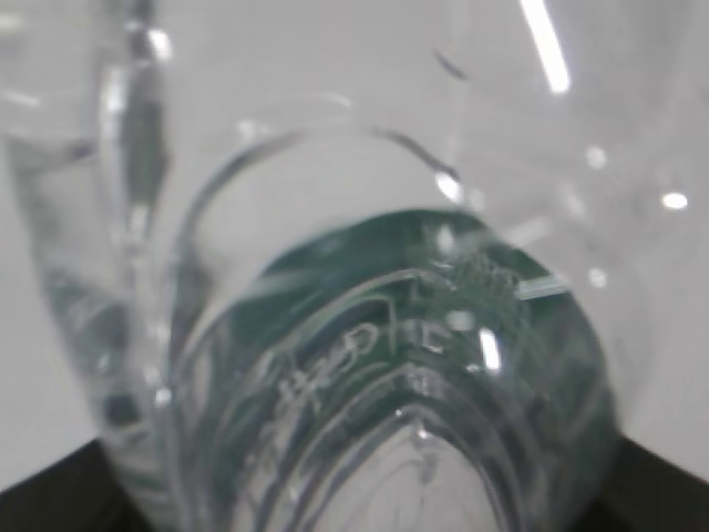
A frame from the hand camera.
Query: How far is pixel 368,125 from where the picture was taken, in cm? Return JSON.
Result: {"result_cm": 28.6}
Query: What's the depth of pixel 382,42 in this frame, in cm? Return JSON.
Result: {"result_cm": 29.9}
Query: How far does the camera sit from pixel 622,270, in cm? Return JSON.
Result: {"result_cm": 31.8}
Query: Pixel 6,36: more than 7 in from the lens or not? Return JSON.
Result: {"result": true}
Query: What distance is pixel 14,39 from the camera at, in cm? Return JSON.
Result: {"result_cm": 26.8}
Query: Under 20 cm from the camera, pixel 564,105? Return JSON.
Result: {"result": false}
